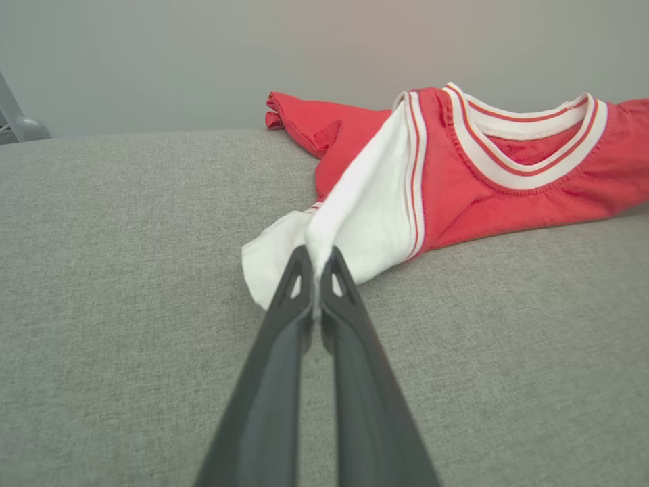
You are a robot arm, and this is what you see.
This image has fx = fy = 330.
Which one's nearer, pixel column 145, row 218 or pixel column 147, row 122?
Pixel column 145, row 218
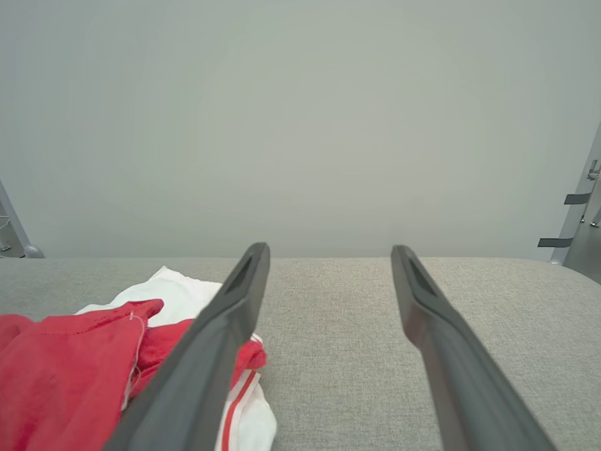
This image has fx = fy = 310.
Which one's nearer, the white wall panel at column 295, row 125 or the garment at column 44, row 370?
The garment
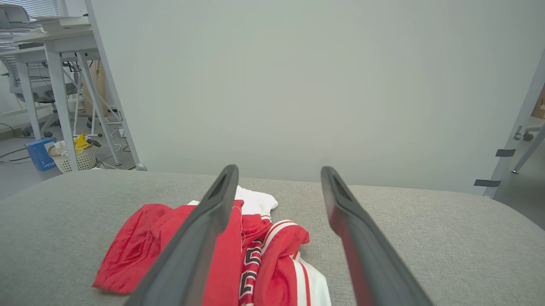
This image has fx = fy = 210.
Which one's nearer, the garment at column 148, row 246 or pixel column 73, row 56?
The garment at column 148, row 246
